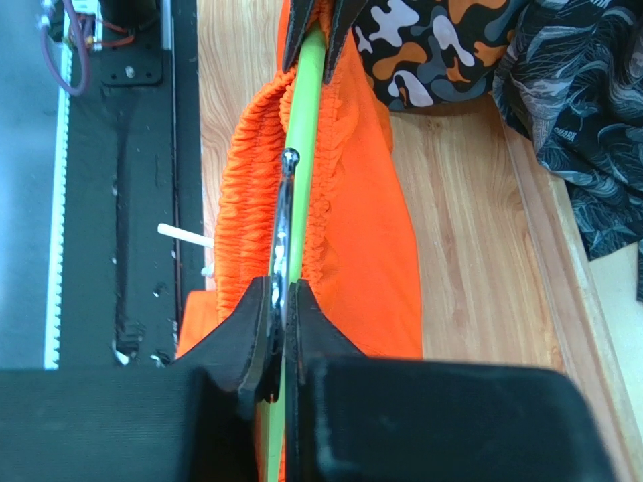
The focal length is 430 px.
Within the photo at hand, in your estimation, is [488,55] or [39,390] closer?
[39,390]

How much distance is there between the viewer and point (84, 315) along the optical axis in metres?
0.410

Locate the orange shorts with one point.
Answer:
[362, 241]

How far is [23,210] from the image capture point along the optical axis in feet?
1.403

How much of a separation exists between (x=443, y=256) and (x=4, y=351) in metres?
0.461

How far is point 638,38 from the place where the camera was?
336mm

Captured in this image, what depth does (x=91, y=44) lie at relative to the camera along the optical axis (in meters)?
0.486

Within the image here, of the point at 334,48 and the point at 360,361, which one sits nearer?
the point at 360,361

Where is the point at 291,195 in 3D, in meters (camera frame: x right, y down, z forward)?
(-0.011, -0.016, 0.149)

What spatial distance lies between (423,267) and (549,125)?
17.7 cm

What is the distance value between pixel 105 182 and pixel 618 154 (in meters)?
0.552

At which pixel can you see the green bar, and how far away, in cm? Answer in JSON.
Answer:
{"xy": [308, 100], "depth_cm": 17.7}

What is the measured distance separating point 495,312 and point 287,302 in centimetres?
41.1

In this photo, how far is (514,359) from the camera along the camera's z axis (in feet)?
1.532

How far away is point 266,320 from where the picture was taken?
105 mm

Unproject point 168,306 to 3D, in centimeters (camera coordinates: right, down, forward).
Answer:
(-15.7, 6.7, 42.8)

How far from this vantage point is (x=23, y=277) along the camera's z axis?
1.346 feet

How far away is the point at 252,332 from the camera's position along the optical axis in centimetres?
9.5

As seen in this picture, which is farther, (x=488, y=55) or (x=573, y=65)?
(x=488, y=55)
